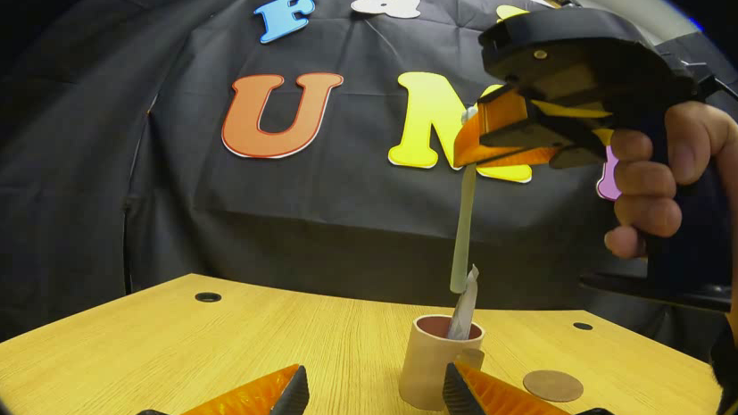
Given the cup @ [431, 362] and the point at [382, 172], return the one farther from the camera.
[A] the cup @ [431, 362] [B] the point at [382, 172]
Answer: [B]
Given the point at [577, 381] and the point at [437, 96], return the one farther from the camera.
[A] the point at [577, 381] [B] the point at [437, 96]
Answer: [B]
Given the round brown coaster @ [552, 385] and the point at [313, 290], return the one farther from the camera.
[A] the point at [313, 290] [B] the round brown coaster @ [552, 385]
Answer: [A]
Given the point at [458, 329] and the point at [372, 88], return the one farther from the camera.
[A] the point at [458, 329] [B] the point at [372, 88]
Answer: [B]
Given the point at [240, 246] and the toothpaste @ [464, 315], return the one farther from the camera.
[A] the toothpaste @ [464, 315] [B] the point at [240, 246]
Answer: [B]
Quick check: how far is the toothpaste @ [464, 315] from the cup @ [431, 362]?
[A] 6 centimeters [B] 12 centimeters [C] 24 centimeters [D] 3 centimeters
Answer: [A]
